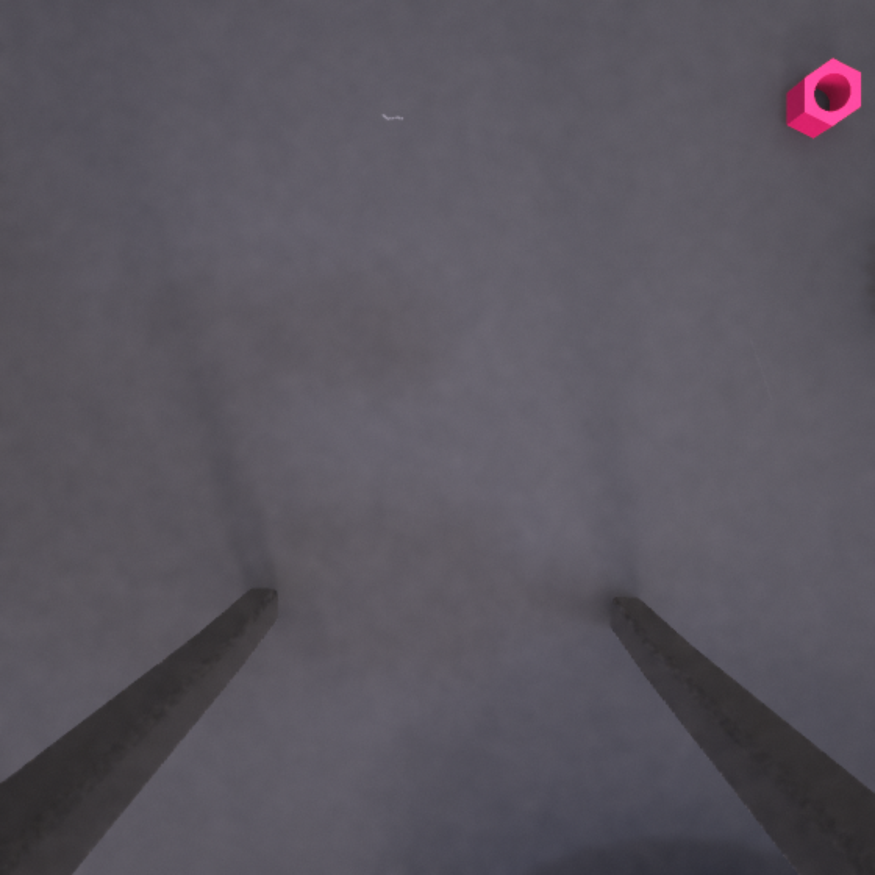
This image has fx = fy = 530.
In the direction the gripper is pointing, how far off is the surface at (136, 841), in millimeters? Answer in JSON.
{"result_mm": 6}
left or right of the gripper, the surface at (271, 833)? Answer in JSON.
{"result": "left"}
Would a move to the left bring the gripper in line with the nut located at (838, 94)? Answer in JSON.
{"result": false}
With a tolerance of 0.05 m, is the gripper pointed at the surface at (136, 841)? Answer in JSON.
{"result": false}
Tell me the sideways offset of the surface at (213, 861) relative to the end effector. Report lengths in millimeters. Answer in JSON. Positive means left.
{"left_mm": 69}
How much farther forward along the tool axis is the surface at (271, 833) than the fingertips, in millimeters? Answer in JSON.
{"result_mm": 5}
